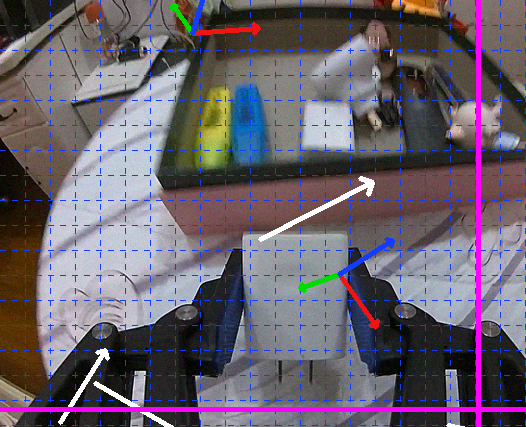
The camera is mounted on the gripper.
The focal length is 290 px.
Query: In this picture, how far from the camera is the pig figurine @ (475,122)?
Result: Estimated at 169 millimetres.
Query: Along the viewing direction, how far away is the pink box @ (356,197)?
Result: Maybe 157 millimetres.
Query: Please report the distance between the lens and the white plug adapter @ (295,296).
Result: That's 104 millimetres.
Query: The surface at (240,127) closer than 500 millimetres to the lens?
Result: yep
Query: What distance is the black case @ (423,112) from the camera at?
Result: Maybe 204 millimetres.
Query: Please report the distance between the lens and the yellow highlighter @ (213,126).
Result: Maybe 211 millimetres.
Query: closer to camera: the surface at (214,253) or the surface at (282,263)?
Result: The surface at (282,263) is closer.
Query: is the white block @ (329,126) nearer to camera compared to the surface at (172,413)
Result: nope
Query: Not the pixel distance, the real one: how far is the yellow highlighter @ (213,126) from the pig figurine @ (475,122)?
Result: It's about 202 millimetres.
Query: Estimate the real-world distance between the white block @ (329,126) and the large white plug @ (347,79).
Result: Around 42 millimetres.
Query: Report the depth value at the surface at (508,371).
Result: I'd estimate 48 millimetres.
